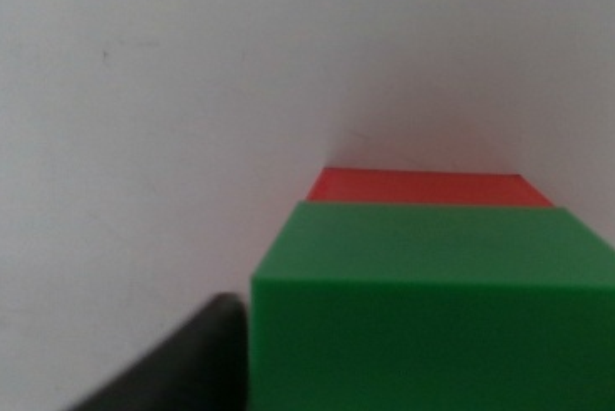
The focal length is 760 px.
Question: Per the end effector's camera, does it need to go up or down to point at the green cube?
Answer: Up

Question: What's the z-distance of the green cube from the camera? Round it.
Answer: 8 centimeters

